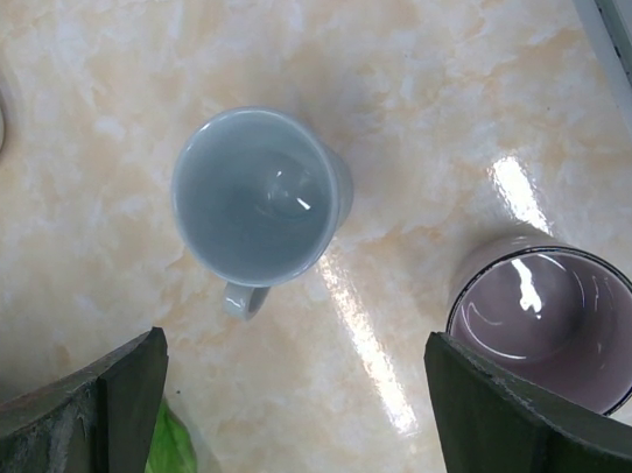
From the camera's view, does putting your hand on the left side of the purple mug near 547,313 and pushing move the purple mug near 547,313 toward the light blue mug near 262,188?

no

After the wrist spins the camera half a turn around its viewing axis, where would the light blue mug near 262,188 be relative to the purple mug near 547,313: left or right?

right

